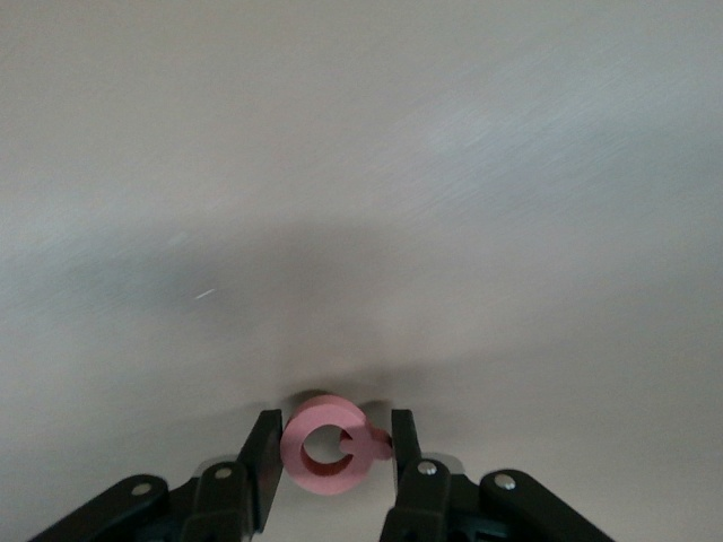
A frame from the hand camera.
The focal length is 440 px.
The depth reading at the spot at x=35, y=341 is 162 millimetres.
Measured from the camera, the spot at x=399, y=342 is 164 millimetres away.
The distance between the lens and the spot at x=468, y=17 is 152 millimetres.
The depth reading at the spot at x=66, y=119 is 153 millimetres.
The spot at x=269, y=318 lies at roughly 162 millimetres from the camera.
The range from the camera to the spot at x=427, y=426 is 168 millimetres.
